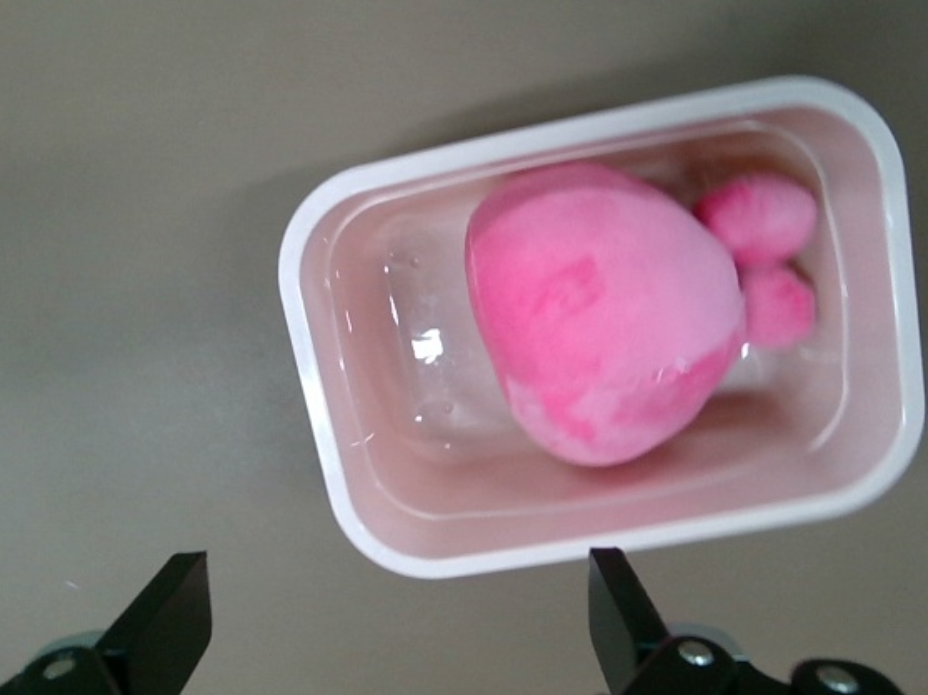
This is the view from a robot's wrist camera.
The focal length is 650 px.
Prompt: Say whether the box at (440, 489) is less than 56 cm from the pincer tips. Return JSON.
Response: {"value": true}

